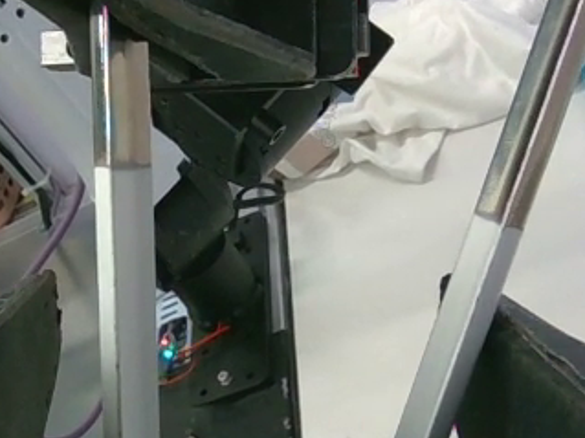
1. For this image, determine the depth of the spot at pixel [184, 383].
62.0 centimetres
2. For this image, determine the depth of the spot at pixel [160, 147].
55.2 centimetres
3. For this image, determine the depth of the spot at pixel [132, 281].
12.1 centimetres
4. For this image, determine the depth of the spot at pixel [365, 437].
52.2 centimetres
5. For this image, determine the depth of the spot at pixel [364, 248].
64.8 centimetres
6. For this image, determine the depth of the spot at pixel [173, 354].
64.3 centimetres
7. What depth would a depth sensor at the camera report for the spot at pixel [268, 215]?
72.9 centimetres
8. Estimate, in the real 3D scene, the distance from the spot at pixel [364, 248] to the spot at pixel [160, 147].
19.3 centimetres
